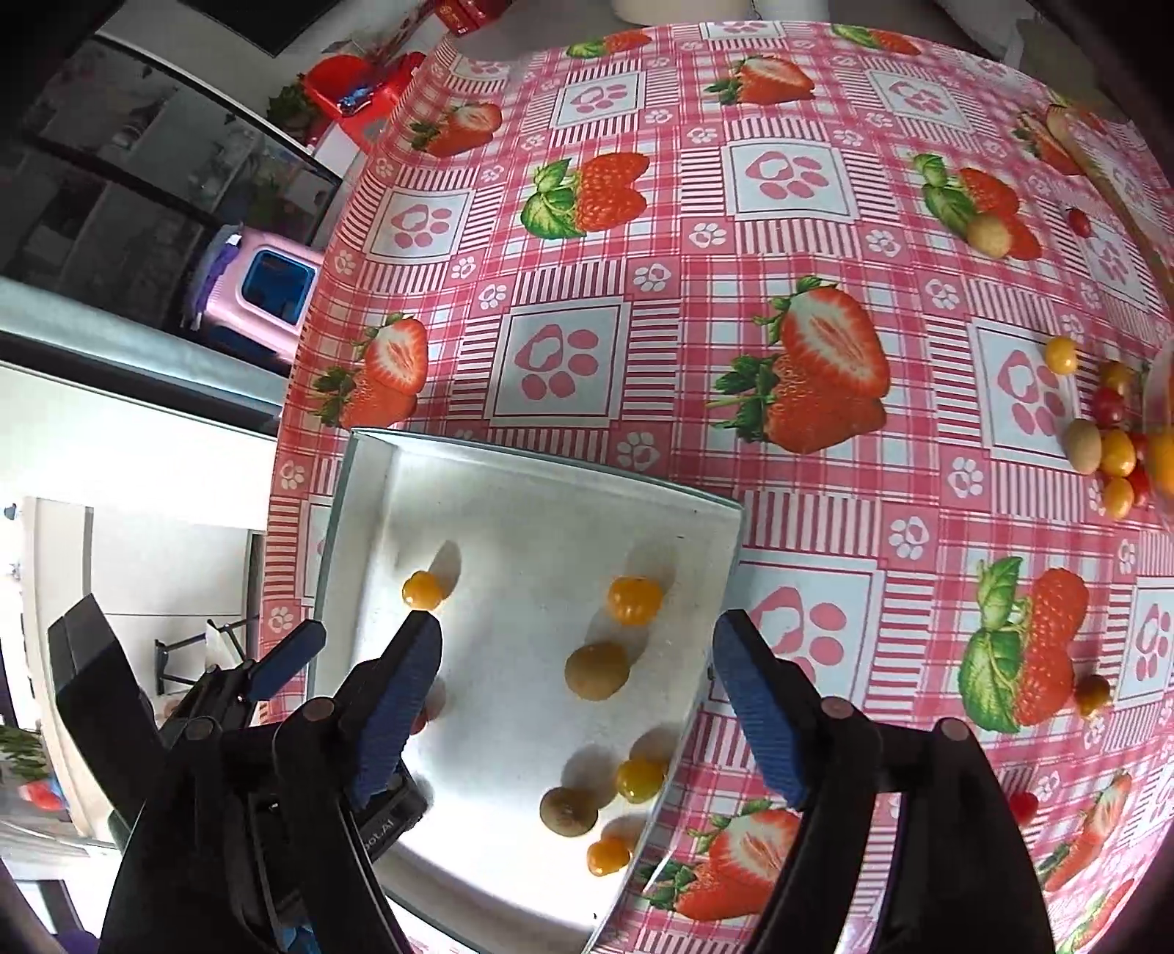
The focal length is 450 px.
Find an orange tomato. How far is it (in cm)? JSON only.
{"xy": [633, 597], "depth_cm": 18.3}
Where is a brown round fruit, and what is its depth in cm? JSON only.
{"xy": [596, 671], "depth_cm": 17.4}
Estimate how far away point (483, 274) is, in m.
0.257
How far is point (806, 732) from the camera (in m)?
0.066
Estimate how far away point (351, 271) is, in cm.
25.9
